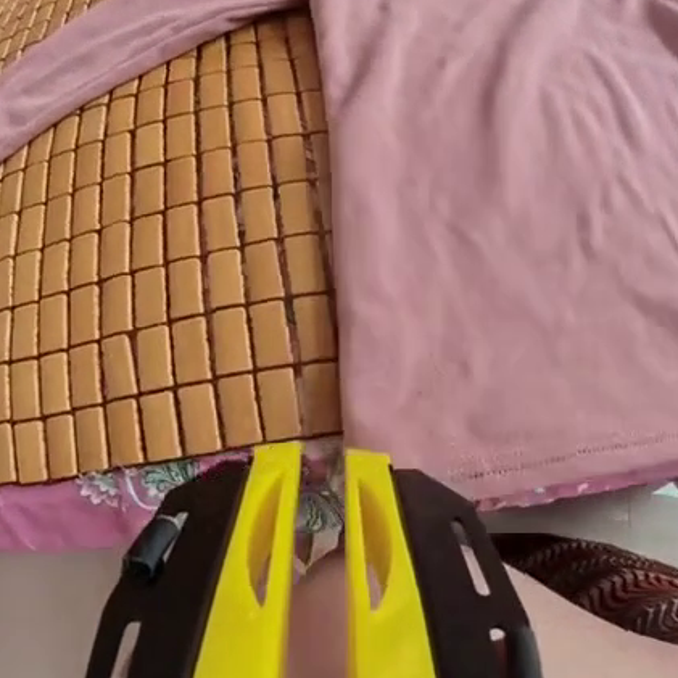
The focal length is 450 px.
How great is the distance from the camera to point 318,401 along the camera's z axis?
25.2cm

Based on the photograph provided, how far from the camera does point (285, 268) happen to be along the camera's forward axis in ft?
0.915

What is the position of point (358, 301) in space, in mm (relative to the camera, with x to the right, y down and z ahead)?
(11, -21, 256)

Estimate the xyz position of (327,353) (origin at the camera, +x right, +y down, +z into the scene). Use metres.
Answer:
(-0.006, 0.008, 0.259)

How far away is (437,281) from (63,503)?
0.273 m

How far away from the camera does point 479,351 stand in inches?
9.82

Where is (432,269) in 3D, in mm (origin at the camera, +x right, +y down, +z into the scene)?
(55, -42, 267)

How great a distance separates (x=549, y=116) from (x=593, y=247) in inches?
4.25

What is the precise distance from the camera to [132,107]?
32.1cm

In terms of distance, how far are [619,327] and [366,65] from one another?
25.9 cm

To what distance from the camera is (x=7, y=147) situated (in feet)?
1.030

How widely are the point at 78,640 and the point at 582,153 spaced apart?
3.458 ft

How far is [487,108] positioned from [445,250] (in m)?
0.125

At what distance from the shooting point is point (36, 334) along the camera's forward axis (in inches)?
10.53

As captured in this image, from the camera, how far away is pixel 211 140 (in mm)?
307

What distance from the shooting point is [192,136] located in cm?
30.8

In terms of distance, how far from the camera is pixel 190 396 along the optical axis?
0.252 m

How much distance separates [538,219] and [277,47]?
0.811 ft
